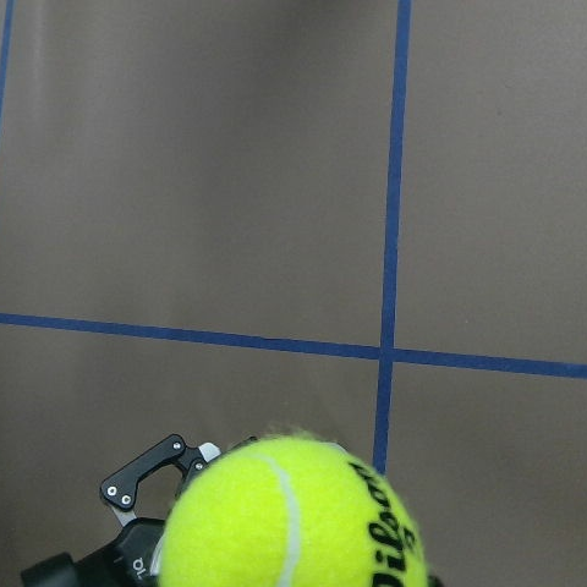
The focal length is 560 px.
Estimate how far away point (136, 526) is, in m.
0.38
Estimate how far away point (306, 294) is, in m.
0.46
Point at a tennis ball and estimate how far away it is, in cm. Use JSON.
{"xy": [287, 510], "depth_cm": 14.1}
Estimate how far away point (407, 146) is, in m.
0.44
